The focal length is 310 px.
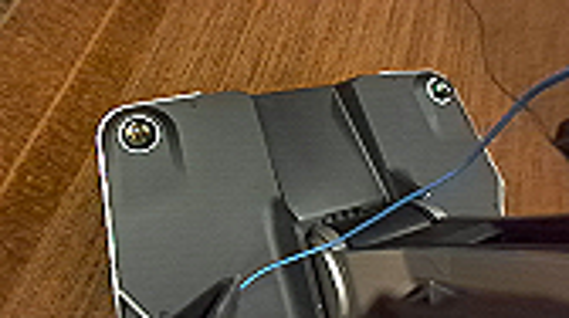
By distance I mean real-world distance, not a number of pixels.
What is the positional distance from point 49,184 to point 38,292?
8.23 inches

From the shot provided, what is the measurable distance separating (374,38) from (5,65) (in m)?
0.942

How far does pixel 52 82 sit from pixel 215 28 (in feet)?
1.286

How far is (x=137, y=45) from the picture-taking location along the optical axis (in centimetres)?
73.9

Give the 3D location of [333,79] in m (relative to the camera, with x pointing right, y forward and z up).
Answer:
(0.141, 0.880, 0.229)

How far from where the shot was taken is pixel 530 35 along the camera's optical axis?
3.793 ft

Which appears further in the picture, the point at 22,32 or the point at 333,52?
the point at 333,52

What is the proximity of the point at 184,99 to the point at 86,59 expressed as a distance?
0.411 m

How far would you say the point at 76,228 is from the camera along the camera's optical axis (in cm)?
62.5

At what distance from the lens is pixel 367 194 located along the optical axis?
0.507 metres

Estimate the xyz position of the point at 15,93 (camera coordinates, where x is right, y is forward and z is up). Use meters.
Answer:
(-0.570, 0.650, 0.140)

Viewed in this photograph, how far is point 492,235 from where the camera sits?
0.274m

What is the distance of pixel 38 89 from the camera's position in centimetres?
66.1

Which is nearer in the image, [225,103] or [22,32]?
[225,103]

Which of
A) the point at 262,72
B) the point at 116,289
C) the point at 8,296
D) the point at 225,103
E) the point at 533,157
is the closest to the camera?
the point at 116,289

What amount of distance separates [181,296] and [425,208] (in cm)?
33.1

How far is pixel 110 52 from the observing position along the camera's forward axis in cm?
71.5

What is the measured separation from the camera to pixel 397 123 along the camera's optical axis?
55.1cm

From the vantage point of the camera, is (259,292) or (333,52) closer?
(259,292)

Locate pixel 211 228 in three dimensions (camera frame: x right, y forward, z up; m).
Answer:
(-0.097, 0.409, -0.092)

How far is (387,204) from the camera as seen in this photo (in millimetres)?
499

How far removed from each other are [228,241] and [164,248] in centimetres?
8.1

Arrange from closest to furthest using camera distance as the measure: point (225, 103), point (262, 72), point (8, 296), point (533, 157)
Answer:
point (225, 103), point (8, 296), point (262, 72), point (533, 157)
